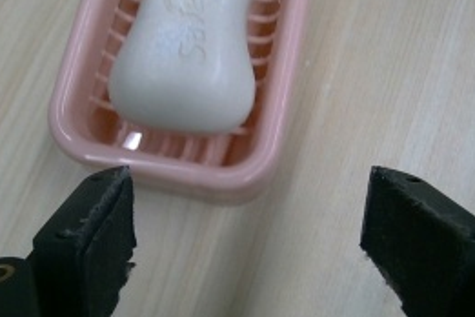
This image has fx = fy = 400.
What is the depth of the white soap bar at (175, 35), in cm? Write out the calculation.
Physical size ≈ 3.8 cm
Endpoints: (132, 30), (246, 44)
Apparent size = √((246 − 132)² + (44 − 30)²) = 115 px
Distance = focal length × physical size / apparent size = 400 × 3.8 / 115 = 13.2 cm
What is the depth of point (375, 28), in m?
0.176
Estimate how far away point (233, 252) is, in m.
0.160
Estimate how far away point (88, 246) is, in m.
0.071
